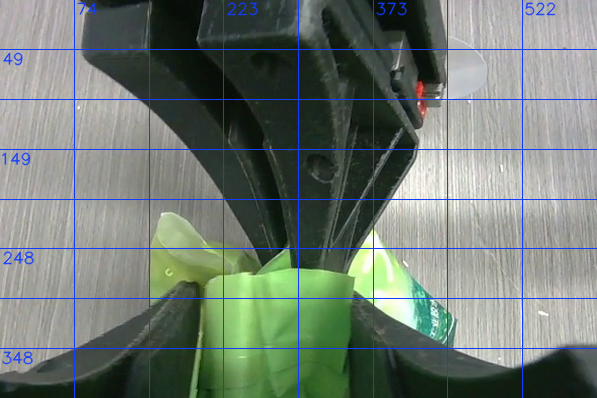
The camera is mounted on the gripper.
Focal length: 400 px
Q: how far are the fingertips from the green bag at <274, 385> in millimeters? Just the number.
37
